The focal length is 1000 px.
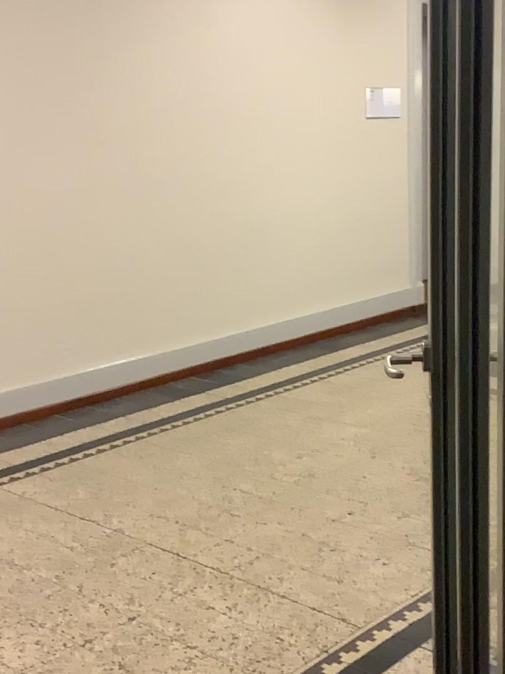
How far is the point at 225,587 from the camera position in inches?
133

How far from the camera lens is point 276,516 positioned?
3.95m

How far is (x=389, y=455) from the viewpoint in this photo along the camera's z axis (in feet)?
15.1

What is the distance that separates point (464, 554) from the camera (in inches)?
82.3

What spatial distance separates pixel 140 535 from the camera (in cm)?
383

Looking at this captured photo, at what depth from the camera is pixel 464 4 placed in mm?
1719

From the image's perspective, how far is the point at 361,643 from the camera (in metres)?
2.97

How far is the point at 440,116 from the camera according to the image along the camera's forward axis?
1.92m

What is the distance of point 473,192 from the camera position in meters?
1.83
